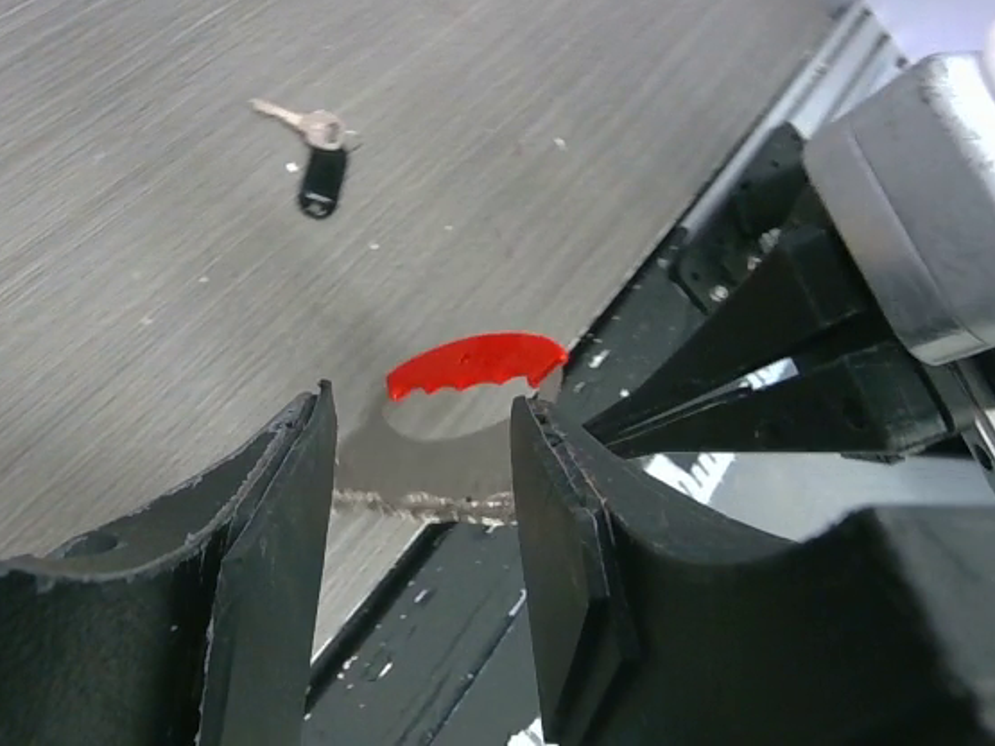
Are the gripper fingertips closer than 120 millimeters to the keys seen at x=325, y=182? no
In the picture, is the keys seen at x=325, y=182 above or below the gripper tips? above
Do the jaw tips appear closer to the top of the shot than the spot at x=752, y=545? yes
